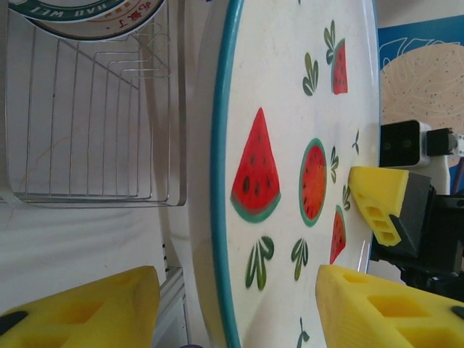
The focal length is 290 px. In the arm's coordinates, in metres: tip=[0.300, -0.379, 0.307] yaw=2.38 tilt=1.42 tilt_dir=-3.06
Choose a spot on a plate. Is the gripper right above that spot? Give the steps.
Plate: at (287, 98)
Spot straight below the gripper: (237, 279)
Offset right in the image: about -0.007 m (measured in the arm's xy plane; from this camera angle, the point appears right of the landing spot)
Offset up in the image: about 0.062 m
Image right, in the arm's axes = (cos(yaw), sin(yaw)) = (cos(2.38), sin(2.38)) = (-0.724, 0.690)
Image up, in the arm's axes = (-sin(yaw), cos(yaw)) = (-0.690, -0.724)
Move = offset right * image right + offset up * image up = -0.007 * (-0.724, 0.690) + 0.062 * (-0.690, -0.724) = (-0.038, -0.050) m
Goal = tip + move = (0.300, -0.379) + (-0.038, -0.050) = (0.262, -0.429) m
Length of the move = sqrt((-0.038)^2 + (-0.050)^2) = 0.063 m
Lined up (within 0.02 m)? 0.063 >= 0.02, so no
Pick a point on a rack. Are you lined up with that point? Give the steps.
Rack: at (92, 122)
Spot straight below the gripper: (237, 279)
Offset right in the image: about 0.213 m (measured in the arm's xy plane; from this camera angle, the point appears left of the landing spot)
Offset up in the image: about 0.231 m
Image right, in the arm's axes = (cos(yaw), sin(yaw)) = (cos(2.38), sin(2.38)) = (-0.724, 0.690)
Image up, in the arm's axes = (-sin(yaw), cos(yaw)) = (-0.690, -0.724)
Move = offset right * image right + offset up * image up = 0.213 * (-0.724, 0.690) + 0.231 * (-0.690, -0.724) = (-0.314, -0.020) m
Goal = tip + move = (0.300, -0.379) + (-0.314, -0.020) = (-0.014, -0.399) m
Length of the move = sqrt((-0.314)^2 + (-0.020)^2) = 0.315 m
Lined up (within 0.02 m)? 0.315 >= 0.02, so no
